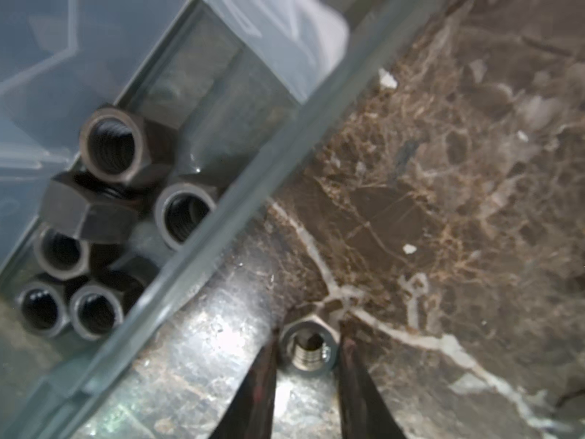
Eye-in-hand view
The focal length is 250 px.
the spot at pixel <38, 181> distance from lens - 9cm.
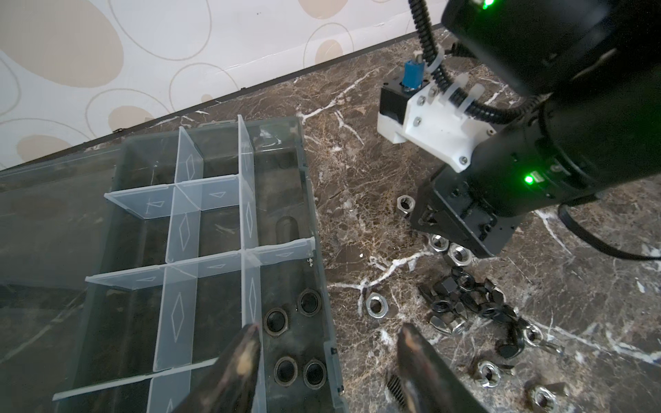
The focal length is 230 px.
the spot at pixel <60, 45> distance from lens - 26cm.
